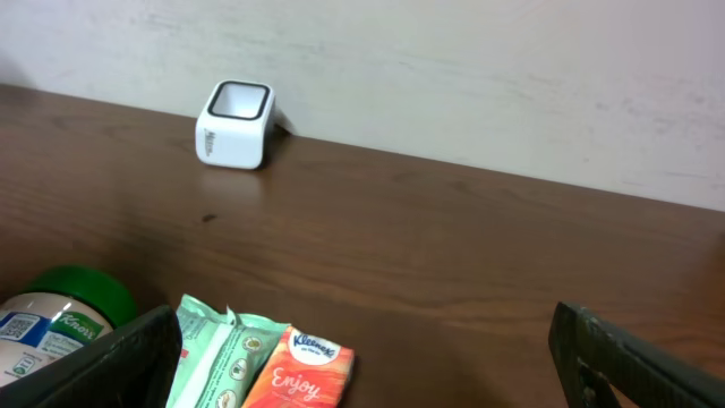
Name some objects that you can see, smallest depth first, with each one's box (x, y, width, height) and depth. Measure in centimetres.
- white jar with green lid: [0, 265, 136, 121]; 20.3 cm
- orange tissue pack: [241, 326, 114, 82]; 22.4 cm
- green snack packet: [167, 295, 122, 113]; 22.4 cm
- white square cup: [196, 80, 79, 89]; 46.9 cm

